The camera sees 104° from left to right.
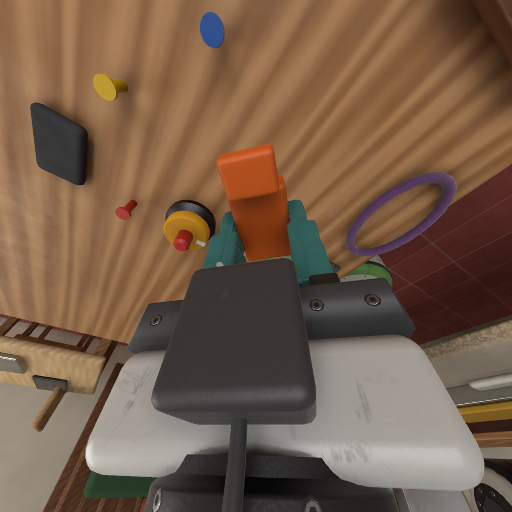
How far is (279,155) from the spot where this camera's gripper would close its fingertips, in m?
0.18

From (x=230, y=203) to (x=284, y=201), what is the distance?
1.35 inches

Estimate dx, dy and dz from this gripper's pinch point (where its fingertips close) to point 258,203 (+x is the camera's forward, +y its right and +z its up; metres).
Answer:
(-0.030, -0.005, 0.006)

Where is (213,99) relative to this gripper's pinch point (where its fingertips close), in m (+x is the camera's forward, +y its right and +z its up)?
(0.090, -0.060, 0.168)

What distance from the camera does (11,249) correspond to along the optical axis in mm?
431

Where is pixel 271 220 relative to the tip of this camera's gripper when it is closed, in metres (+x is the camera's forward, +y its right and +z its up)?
(-0.022, 0.004, -0.003)

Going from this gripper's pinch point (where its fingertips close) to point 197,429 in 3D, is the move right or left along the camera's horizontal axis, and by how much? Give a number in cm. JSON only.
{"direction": "left", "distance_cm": 2.1}

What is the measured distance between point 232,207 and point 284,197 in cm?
3.4

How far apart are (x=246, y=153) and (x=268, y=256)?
0.08 metres

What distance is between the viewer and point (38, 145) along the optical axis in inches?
10.63

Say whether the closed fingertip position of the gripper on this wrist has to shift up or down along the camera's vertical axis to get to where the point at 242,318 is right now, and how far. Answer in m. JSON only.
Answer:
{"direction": "down", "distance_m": 0.042}

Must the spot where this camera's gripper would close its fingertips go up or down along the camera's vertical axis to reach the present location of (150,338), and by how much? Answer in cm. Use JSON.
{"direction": "down", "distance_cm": 5.7}

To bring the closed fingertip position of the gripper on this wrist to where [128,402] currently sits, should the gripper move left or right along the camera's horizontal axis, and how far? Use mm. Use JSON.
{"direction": "left", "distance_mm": 43}

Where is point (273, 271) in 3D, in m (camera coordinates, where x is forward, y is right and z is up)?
(0.053, 0.005, -0.004)

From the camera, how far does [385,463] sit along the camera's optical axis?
3.9cm

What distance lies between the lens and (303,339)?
0.04 meters

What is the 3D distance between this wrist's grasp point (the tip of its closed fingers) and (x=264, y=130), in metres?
0.18

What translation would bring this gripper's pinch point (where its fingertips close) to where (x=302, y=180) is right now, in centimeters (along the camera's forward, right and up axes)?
(15.7, 6.7, 9.2)

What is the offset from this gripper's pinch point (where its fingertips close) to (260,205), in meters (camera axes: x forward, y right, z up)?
(-0.029, -0.004, 0.005)

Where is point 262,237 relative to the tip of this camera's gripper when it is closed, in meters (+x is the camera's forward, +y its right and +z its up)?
(-0.011, -0.002, -0.014)
